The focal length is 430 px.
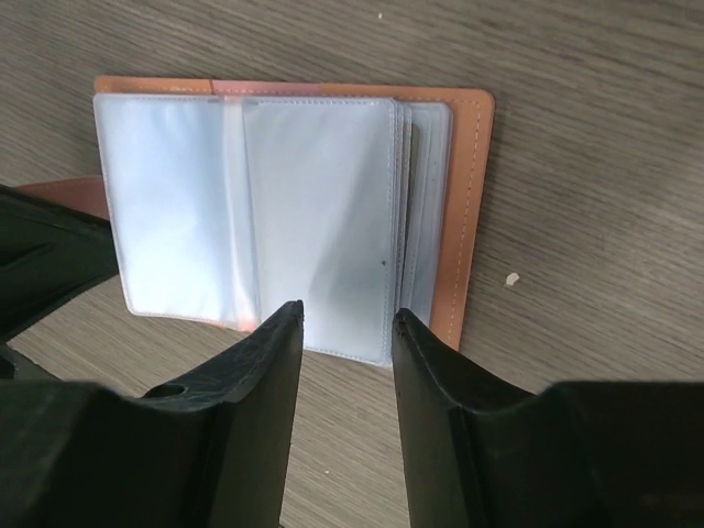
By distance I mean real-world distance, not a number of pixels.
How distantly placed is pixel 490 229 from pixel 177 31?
0.448 feet

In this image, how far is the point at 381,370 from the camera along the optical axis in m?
0.179

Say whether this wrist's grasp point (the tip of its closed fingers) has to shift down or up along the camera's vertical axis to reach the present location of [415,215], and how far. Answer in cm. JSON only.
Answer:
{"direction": "up", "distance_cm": 3.4}

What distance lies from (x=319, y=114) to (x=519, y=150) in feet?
0.210

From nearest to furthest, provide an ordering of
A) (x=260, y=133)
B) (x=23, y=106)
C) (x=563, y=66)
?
(x=563, y=66), (x=260, y=133), (x=23, y=106)

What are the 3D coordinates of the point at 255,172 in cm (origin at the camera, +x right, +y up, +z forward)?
(-3.5, 3.3, 15.3)

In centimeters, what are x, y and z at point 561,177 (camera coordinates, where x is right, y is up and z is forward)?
(6.4, 2.6, 13.1)

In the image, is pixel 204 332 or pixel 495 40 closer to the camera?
pixel 495 40

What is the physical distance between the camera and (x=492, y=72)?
0.420 feet

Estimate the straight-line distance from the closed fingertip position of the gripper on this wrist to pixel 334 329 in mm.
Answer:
16

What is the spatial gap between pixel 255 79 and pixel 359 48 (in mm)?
41

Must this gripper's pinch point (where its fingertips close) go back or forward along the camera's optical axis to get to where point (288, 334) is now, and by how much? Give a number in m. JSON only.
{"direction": "back", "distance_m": 0.031}

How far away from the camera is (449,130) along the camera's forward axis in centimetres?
13.2

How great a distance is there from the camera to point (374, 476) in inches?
7.91

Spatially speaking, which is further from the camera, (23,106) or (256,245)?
(23,106)

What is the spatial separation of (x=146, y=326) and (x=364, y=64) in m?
0.171

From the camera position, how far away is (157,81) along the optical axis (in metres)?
0.170

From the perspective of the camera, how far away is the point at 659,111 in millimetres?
117

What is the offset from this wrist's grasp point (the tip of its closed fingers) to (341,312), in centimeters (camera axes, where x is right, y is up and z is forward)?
(-0.2, 0.0, 1.1)

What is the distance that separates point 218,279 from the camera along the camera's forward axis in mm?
176

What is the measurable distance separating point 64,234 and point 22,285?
0.076ft

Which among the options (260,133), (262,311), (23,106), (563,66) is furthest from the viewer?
(23,106)

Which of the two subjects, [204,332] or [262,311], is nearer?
[262,311]

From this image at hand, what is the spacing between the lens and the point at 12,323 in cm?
15.5

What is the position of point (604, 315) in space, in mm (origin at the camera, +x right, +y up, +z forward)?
(82, -17, 140)

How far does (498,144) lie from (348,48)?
0.058 meters

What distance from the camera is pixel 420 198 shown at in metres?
0.138
